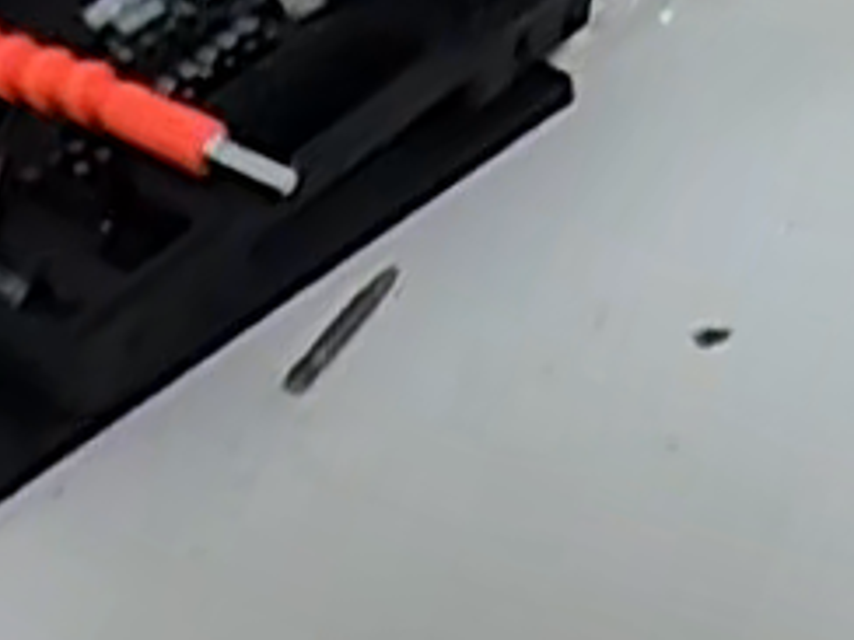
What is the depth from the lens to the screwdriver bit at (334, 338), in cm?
54.4
